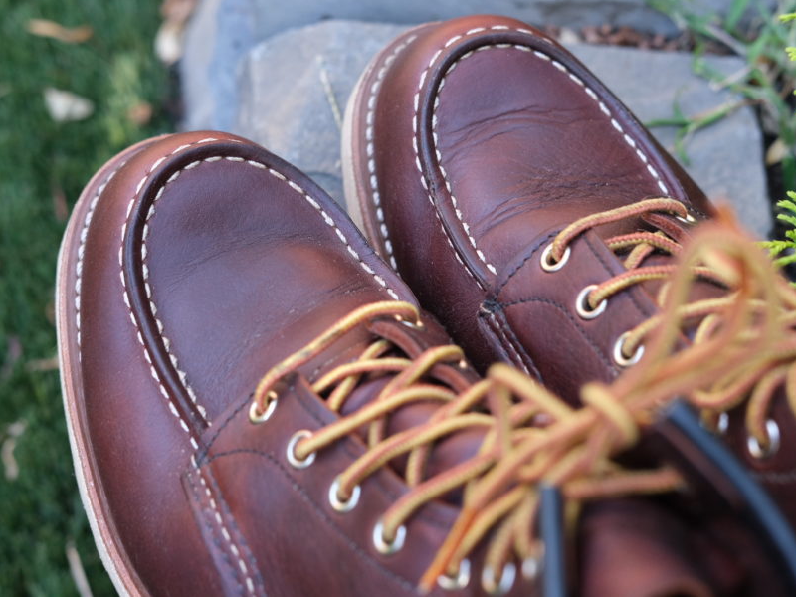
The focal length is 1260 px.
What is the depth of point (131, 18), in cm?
60.9
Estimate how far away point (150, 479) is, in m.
0.39
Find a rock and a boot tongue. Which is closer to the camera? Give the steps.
Rock: at (638, 79), depth ≈ 53.9 cm
Boot tongue: at (420, 409), depth ≈ 37.5 cm
Compare the depths: 37.5 < 53.9
Closer: boot tongue
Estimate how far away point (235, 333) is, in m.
0.40
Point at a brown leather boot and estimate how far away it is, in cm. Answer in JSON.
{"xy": [510, 192], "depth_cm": 43.2}
